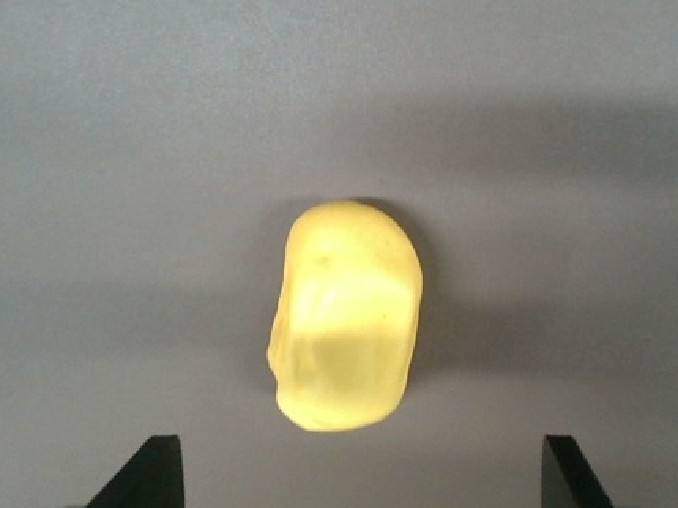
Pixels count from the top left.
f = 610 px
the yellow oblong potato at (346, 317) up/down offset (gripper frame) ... 32 mm up.
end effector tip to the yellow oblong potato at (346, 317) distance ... 63 mm.
